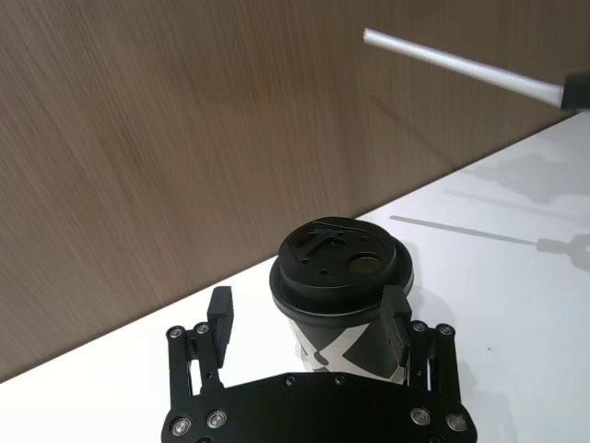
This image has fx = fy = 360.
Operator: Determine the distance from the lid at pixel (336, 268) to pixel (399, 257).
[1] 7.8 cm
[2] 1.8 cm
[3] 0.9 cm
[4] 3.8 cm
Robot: 4
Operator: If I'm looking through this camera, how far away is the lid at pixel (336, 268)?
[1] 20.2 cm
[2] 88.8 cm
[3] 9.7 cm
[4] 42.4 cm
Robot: 1
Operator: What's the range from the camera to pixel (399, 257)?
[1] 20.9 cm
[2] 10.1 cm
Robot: 1
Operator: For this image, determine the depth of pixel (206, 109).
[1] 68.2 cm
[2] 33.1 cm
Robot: 2
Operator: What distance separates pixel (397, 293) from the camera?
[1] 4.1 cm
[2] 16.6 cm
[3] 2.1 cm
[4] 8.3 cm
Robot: 2
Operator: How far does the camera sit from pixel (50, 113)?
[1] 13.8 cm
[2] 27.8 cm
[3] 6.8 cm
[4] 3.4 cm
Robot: 2
